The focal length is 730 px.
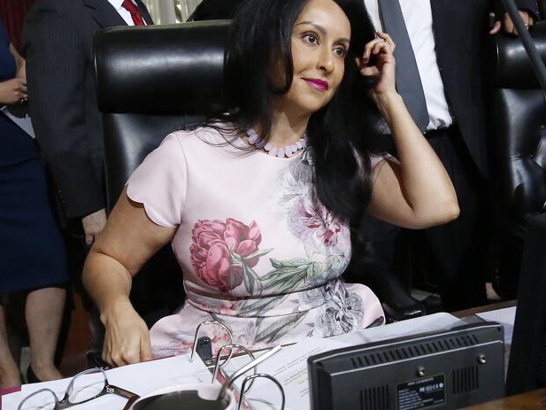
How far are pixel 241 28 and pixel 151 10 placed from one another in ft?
14.0

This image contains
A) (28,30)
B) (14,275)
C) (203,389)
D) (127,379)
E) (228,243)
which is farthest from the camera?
(14,275)

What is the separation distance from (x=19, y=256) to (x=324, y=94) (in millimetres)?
1358

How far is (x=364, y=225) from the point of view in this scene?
1947 millimetres

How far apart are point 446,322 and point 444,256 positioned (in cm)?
101

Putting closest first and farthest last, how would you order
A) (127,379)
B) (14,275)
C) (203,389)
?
1. (203,389)
2. (127,379)
3. (14,275)

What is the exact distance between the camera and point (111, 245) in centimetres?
130

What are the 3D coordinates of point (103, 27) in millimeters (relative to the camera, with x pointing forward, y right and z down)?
(1918, -452, -473)

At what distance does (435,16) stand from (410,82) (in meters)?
0.21

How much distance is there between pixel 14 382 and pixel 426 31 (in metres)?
1.61

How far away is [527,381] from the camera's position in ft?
2.43

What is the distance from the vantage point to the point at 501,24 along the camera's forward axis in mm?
1879

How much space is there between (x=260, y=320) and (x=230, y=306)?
0.06 metres

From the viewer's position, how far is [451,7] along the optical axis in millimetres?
1944

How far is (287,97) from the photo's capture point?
1.31 meters

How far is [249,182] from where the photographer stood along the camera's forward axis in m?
1.30

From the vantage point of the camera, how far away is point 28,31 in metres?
1.89

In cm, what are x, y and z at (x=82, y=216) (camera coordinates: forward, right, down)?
(185, -49, 3)

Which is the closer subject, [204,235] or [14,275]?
[204,235]

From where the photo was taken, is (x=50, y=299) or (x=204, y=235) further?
(x=50, y=299)

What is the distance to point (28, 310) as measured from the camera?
7.59 feet

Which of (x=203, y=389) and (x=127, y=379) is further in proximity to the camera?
(x=127, y=379)

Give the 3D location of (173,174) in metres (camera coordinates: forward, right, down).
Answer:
(1.28, -0.18, -0.05)
